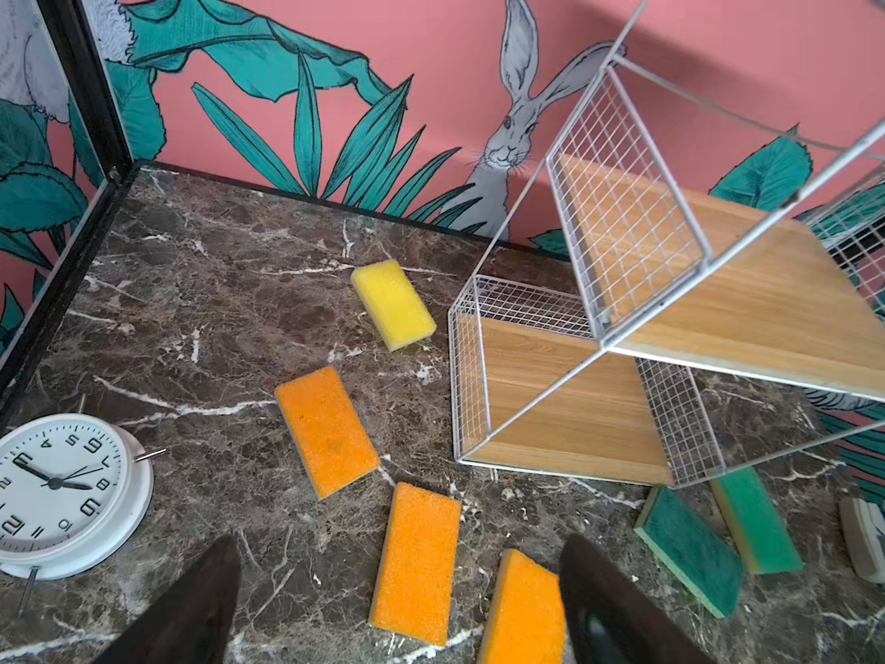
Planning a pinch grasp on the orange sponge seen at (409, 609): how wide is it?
0.071m.
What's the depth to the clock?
0.296m.
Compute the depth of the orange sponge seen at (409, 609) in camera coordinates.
0.342m.
